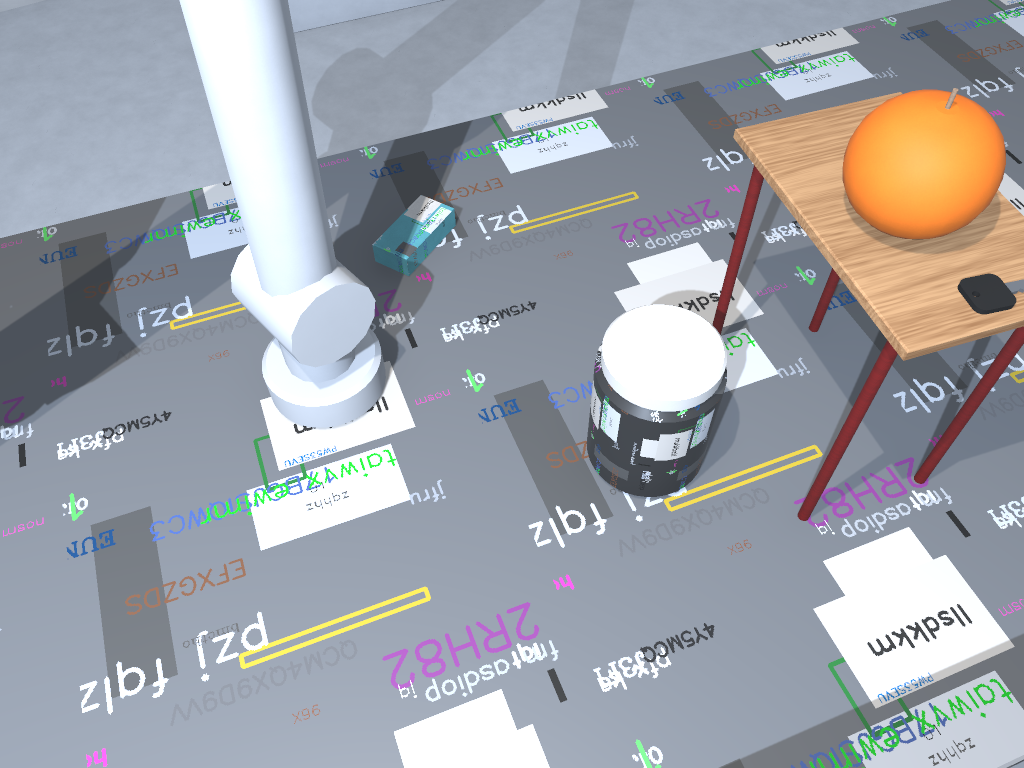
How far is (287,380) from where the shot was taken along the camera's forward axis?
0.64 metres

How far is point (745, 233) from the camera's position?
57.9 centimetres

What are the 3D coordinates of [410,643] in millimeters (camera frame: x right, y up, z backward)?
(-64, -164, -555)

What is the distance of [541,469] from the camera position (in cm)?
63.1

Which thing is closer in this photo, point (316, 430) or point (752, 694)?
point (752, 694)

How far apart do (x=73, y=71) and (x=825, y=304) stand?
239.4 centimetres

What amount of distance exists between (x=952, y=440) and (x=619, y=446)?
21.8 cm

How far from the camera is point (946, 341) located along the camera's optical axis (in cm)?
43.3

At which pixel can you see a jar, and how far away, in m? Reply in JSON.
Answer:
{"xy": [655, 399], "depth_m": 0.524}

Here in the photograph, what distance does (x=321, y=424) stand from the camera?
64.6cm

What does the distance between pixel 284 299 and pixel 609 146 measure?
411mm

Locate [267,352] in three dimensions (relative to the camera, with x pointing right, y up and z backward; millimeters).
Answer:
(-182, 23, -653)

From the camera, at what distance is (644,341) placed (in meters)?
0.55

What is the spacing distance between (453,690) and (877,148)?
1.270ft

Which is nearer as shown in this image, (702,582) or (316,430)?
(702,582)

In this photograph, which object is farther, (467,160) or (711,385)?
(467,160)

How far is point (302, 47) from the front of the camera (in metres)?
2.47

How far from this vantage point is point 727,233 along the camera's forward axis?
77.3 centimetres
